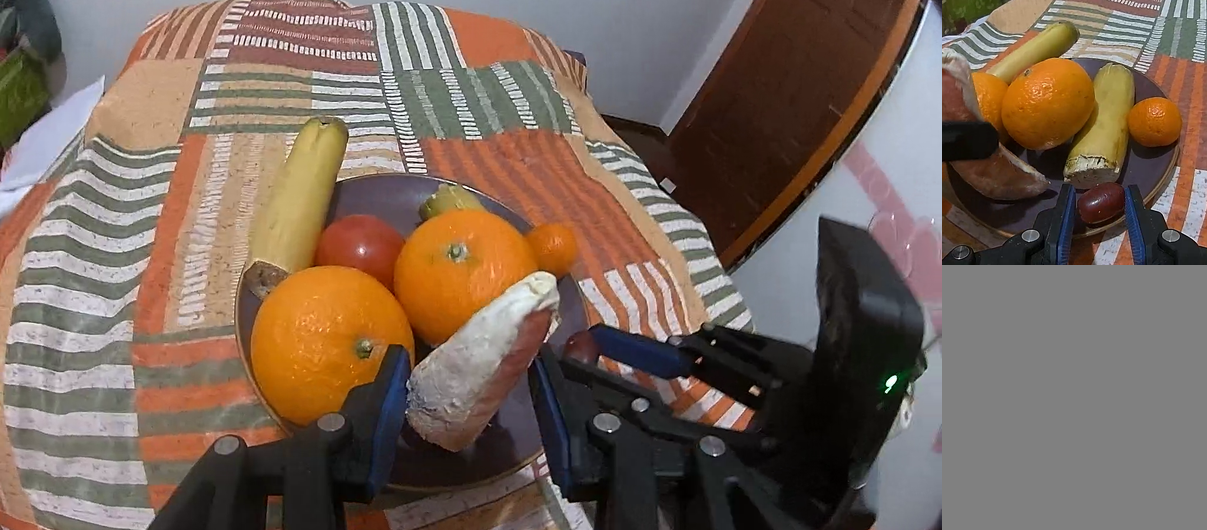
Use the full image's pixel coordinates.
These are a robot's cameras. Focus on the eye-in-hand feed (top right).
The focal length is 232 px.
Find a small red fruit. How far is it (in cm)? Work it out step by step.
Location: (1100, 202)
Edges: (1096, 185), (1108, 222)
Apparent size = sqrt((1108 - 1096)^2 + (222 - 185)^2) = 39 px
Physical size: about 2.1 cm
Distance = focal length * physical size / apparent size = 232 * 2.1 / 39 = 12.5 cm
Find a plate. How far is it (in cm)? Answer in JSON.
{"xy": [1160, 183], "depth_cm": 13.8}
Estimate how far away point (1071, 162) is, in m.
0.137
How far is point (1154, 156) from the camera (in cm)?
15.6
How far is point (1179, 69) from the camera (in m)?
0.267
